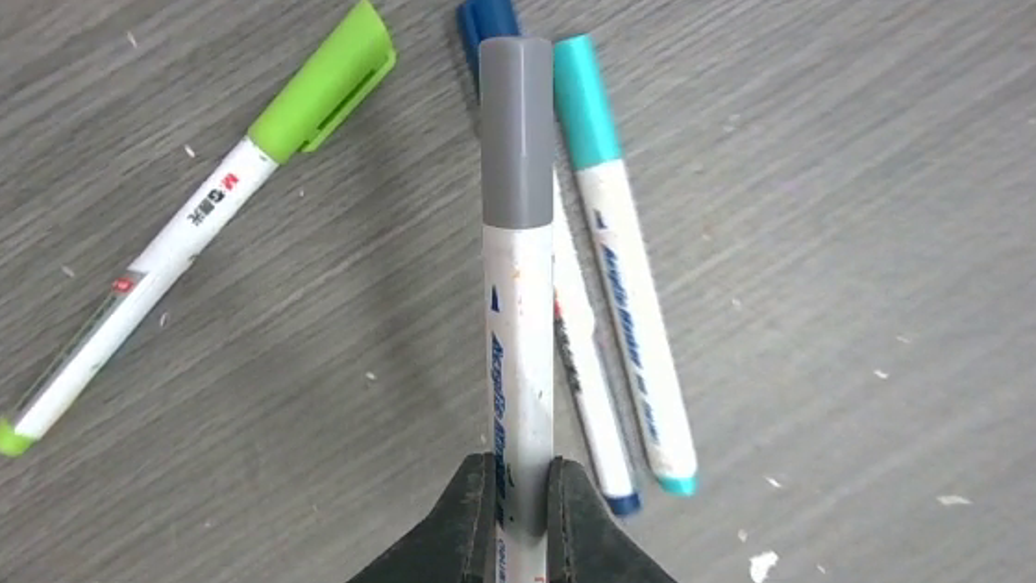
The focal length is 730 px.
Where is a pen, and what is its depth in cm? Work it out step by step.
Pixel: (350, 63)
Endpoints: (9, 454), (384, 24)
Size in pixels = √((384 − 9)² + (454 − 24)²) = 571 px
Physical size ≈ 13.9 cm
Distance = focal length × physical size ÷ size in pixels = 730 × 13.9 ÷ 571 = 17.8 cm
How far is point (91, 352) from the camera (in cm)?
17.5
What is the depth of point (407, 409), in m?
0.198
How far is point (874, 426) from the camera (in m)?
0.217
